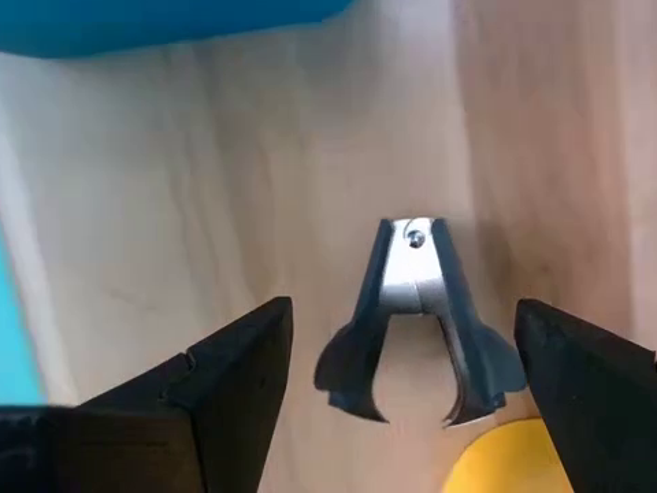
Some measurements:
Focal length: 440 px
camera to the surface at <496, 312> distance pls
Measure in cm. A rough figure will do. Just the number. 13
Quick one: depth of the surface at <19, 325> in cm? A rough figure will do. Just the number. 15
Find the depth of the surface at <472, 426>. Measure in cm. A rough figure will do. Just the number. 14
is the surface at <173, 299> nearer to camera compared to the surface at <602, 44> No
